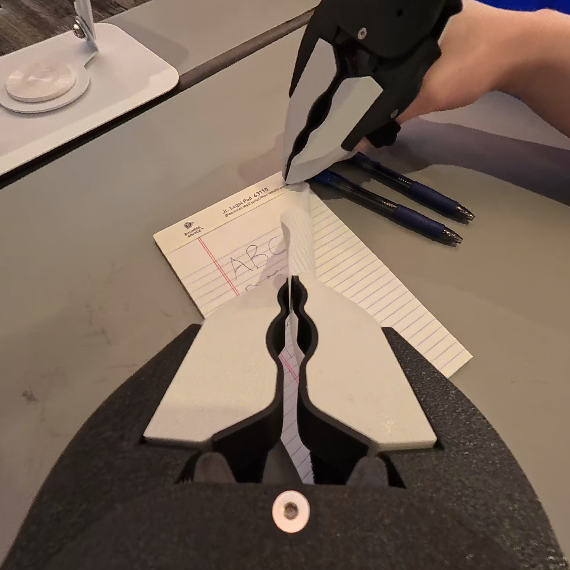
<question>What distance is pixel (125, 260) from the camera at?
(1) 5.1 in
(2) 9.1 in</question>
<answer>(2) 9.1 in</answer>
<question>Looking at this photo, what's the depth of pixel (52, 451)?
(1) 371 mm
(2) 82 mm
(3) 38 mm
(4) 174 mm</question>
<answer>(4) 174 mm</answer>
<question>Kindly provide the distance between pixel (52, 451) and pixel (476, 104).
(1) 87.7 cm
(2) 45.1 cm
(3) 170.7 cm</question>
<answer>(2) 45.1 cm</answer>
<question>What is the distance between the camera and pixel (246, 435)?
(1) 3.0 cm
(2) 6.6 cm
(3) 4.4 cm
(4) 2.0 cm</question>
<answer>(2) 6.6 cm</answer>
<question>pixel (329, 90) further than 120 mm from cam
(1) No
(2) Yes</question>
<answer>(2) Yes</answer>
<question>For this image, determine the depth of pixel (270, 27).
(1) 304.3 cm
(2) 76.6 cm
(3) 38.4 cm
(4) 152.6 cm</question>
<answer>(3) 38.4 cm</answer>
